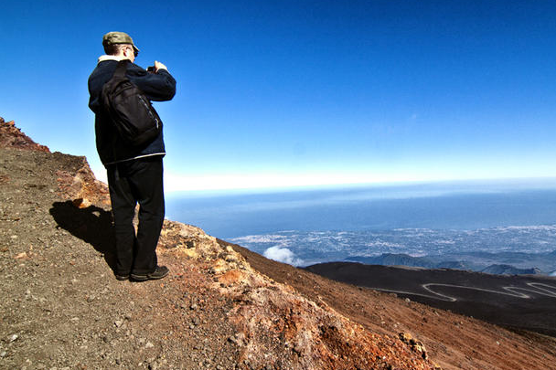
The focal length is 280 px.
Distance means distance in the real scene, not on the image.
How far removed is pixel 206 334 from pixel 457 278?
42859mm

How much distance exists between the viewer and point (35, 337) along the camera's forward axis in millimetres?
2106

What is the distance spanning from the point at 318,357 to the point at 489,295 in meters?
36.5

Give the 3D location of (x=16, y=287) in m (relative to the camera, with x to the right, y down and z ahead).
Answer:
(-2.24, 0.89, 2.58)

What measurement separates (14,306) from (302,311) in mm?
2432

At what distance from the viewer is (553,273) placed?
6349 cm

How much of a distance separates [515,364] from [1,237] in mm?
9876

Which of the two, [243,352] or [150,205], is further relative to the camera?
[150,205]

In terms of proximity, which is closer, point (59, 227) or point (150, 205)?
point (150, 205)

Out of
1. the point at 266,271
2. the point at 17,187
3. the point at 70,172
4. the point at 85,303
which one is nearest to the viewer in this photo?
the point at 85,303

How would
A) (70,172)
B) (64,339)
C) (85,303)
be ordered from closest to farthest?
1. (64,339)
2. (85,303)
3. (70,172)

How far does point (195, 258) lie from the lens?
394 cm

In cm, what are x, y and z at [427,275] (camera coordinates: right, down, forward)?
(2052, 1240, 3631)

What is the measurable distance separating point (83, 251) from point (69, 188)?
2.00 metres

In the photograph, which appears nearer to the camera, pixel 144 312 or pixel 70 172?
pixel 144 312

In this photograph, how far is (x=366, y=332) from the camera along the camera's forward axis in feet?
10.4

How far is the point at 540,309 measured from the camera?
2457 centimetres

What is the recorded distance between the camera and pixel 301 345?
2417 mm

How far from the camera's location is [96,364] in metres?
1.98

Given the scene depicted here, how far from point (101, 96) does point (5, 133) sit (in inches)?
215

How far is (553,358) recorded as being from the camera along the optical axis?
847 centimetres

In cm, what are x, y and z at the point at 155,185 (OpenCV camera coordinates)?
(-122, 1, 292)

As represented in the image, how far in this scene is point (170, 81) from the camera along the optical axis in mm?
2935
